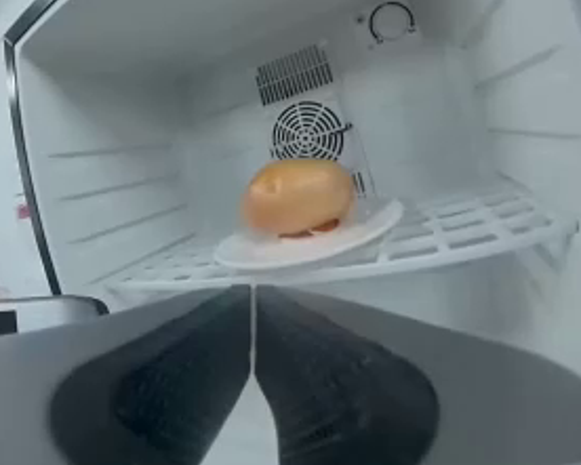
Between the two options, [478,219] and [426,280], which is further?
[426,280]

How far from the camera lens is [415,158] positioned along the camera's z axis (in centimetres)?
31.4

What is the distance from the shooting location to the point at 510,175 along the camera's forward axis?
235 mm

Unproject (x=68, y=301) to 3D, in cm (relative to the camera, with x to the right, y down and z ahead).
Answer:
(-10.2, 3.9, 13.5)

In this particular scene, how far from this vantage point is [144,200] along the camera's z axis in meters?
0.338

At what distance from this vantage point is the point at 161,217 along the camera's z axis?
1.183ft

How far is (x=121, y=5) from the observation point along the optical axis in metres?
0.187

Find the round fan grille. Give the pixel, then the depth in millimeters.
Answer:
[308, 131], 335 millimeters

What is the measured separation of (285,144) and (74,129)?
22.4cm

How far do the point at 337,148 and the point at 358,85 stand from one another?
0.233ft

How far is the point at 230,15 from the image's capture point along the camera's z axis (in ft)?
0.833

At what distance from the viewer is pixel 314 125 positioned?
331 mm

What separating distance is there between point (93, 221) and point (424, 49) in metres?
0.368

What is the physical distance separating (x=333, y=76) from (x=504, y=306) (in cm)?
30.7

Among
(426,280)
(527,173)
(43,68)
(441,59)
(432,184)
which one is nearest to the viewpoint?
(527,173)

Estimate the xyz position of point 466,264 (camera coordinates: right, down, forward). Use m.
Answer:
(0.185, 0.041, 0.333)

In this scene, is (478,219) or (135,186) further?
(135,186)

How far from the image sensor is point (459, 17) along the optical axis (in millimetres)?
205
